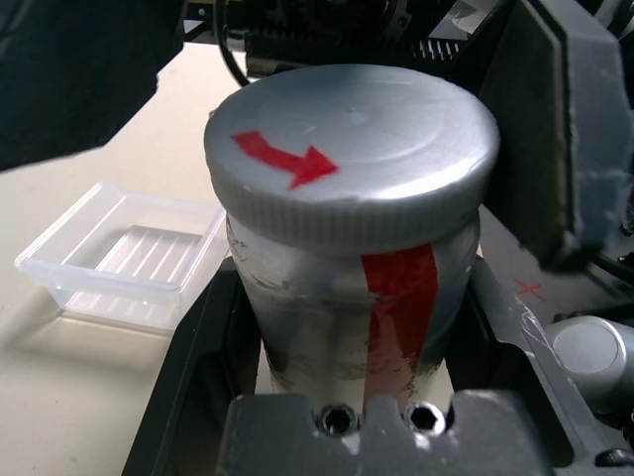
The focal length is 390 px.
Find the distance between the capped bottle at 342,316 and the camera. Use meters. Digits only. 0.069
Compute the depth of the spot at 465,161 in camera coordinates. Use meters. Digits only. 0.060
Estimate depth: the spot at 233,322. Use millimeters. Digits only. 85
